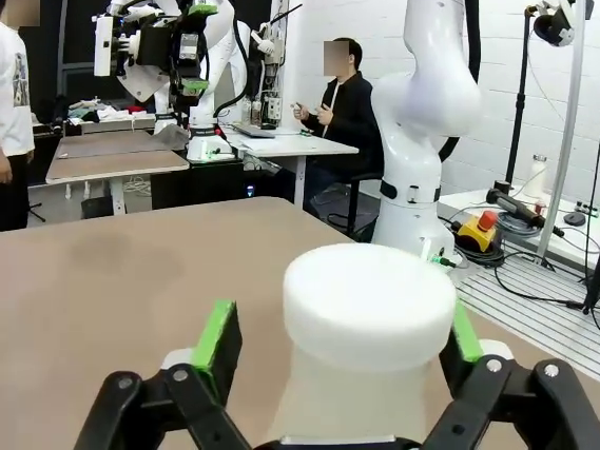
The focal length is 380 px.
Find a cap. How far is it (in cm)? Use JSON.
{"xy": [375, 313], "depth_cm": 8.8}
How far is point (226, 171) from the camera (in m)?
1.739
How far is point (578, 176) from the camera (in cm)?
210.4
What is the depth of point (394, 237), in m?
0.712
